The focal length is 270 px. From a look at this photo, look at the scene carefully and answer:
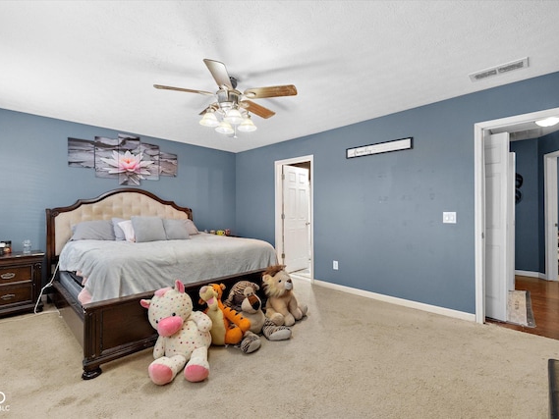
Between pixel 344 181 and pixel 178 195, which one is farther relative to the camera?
pixel 178 195

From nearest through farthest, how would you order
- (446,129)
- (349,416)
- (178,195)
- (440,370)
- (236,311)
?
(349,416) → (440,370) → (236,311) → (446,129) → (178,195)

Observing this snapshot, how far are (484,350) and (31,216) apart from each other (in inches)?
206

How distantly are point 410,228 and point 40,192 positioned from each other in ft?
15.8

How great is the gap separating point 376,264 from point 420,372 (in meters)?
1.79

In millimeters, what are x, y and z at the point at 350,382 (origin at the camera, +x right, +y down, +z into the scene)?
(489, 1194, 1896)

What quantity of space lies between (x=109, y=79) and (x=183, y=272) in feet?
6.47

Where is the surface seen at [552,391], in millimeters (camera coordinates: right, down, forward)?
(1112, 740, 1119)

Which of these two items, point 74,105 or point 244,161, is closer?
point 74,105

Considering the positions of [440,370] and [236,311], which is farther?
[236,311]

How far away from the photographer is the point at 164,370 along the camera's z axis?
6.00 feet

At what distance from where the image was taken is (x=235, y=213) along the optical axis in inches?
230

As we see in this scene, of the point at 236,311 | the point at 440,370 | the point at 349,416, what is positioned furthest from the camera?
the point at 236,311

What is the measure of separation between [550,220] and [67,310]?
271 inches

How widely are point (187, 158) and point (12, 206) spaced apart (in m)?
2.50

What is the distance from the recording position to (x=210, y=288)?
93.9 inches

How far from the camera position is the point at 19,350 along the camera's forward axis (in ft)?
7.61

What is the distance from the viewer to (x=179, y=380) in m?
1.92

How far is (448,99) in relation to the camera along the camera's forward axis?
10.2 ft

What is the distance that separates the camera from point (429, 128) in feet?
10.7

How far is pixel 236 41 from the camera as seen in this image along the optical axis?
2.03 metres

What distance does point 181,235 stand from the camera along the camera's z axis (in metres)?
3.85

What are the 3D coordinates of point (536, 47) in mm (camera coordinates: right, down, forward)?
(1984, -1248, 2118)
